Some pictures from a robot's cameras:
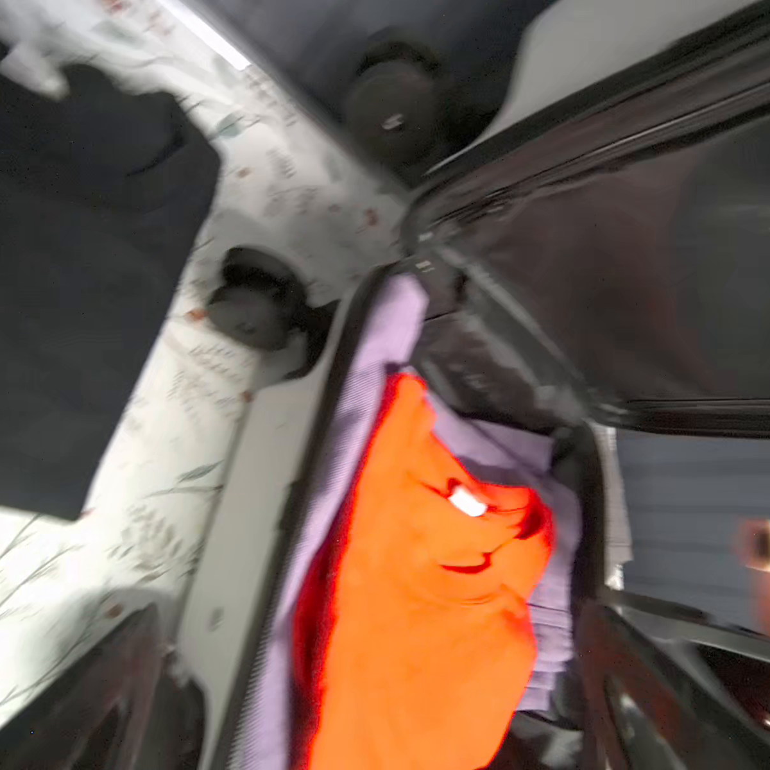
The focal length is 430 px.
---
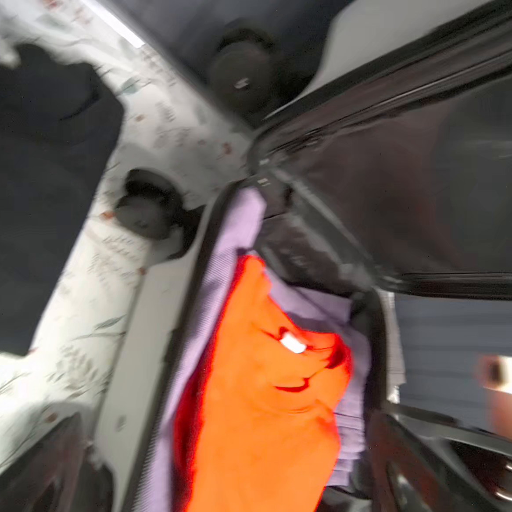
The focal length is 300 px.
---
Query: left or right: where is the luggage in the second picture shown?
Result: right
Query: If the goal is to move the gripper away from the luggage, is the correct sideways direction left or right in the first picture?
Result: left
